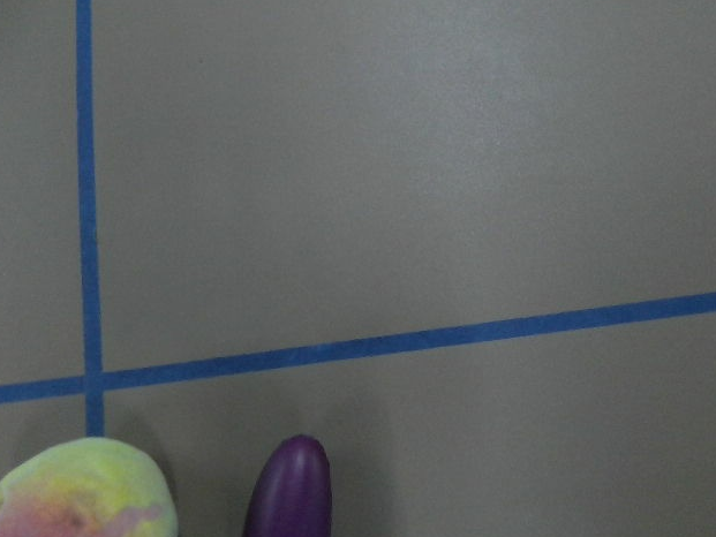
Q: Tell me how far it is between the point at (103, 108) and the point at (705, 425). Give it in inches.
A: That's roughly 15 in.
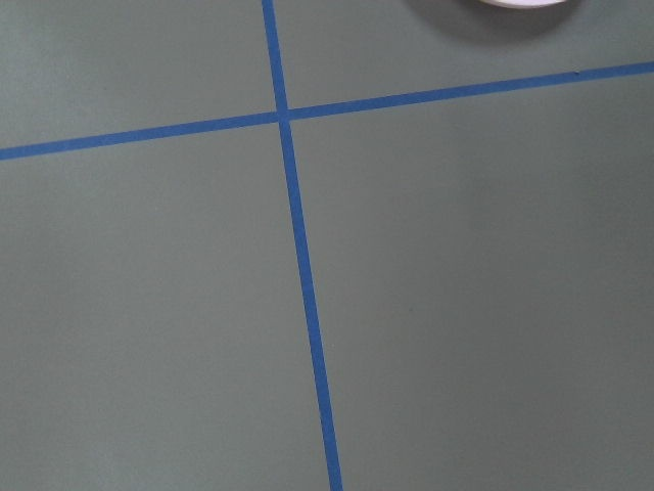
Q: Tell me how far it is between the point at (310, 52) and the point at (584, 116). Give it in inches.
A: That's roughly 10 in.
